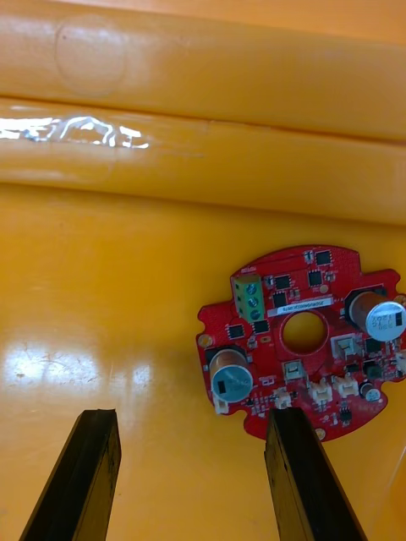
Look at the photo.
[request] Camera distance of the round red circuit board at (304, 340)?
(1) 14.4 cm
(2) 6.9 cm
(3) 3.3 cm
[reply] (1)
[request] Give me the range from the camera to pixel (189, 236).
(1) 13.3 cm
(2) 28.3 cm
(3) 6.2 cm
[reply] (1)
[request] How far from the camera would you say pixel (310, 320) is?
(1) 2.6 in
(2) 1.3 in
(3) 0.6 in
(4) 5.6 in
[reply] (4)
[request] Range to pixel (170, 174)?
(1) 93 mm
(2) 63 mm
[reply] (2)
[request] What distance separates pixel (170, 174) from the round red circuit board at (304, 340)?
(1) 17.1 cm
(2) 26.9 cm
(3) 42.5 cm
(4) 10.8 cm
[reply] (4)
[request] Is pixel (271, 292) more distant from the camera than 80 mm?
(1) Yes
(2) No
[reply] (1)
